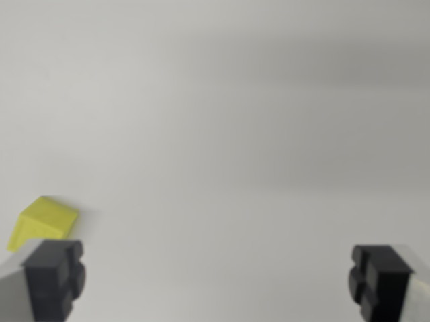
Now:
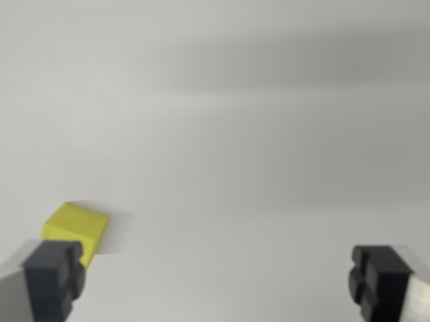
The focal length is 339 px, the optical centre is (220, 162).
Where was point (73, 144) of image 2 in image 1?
[52, 145]
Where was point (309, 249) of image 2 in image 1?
[255, 254]
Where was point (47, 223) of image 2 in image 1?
[22, 214]
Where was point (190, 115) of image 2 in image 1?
[159, 128]
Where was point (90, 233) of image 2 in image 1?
[60, 225]
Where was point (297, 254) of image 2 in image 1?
[244, 257]
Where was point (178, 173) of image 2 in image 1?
[144, 178]
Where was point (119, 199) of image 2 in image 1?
[89, 197]
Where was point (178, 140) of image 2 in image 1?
[146, 150]
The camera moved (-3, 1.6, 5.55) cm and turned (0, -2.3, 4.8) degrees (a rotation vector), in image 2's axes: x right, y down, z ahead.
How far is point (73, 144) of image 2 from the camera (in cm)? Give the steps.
In image 1: (52, 145)
Lens distortion: small
With the camera's turn undone = (52, 145) rotated by (0, 2.3, -4.8) degrees = (68, 159)
Disparity in y = 159 − 144 = 15 px
Pixels from centre = 159 − 162 = -3 px
Depth = (focal length × move down − pixels from centre × move ahead) ÷ disparity = (339 × 1.6 − (-3) × 5.55) ÷ 15 = (542.4 − (-16.65)) ÷ 15 = 559.05 ÷ 15 = 37.3 cm
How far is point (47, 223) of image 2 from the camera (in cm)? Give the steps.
In image 1: (22, 214)
Lens distortion: small
With the camera's turn undone = (22, 214) rotated by (0, 2.3, -4.8) degrees = (45, 228)
Disparity in y = 228 − 223 = 5 px, too small to triangulate
Depth ≈ 35.3 cm
